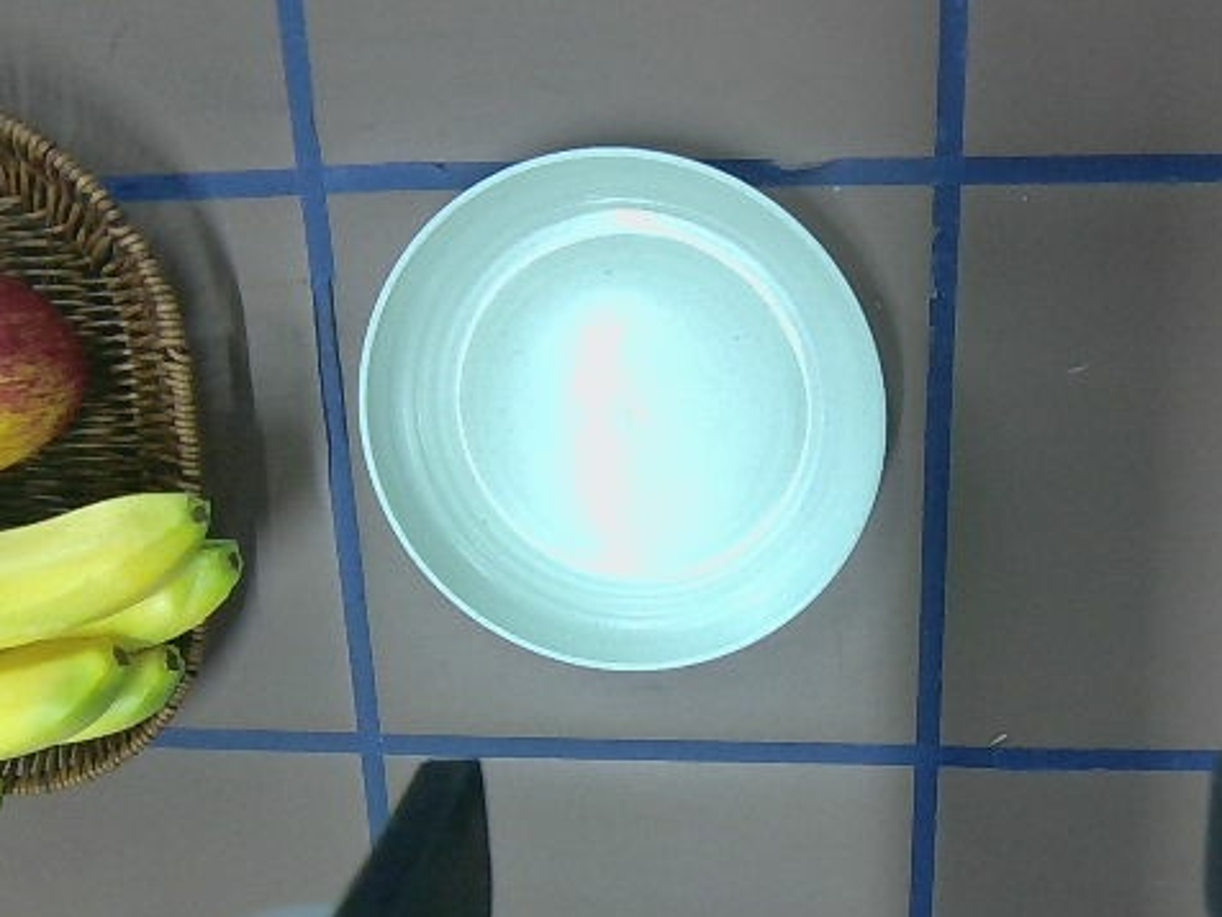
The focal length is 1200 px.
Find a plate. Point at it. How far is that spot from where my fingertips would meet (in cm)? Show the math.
Where the fingertips would meet: at (846, 778), depth ≈ 15.9 cm
Plate: at (625, 404), depth ≈ 46.3 cm
Ahead = object depth − fingertip depth = 46.3 − 15.9 = 30.4 cm
Right of the fingertips ≈ -6.3 cm
Down from the fingertips ≈ -7.0 cm
Total distance = √(ahead² + right² + down²) = √(30.4² + (-6.3)² + (-7.0)²) = 31.8 cm
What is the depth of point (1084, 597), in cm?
47.8
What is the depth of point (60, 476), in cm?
48.0
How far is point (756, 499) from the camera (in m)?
0.470
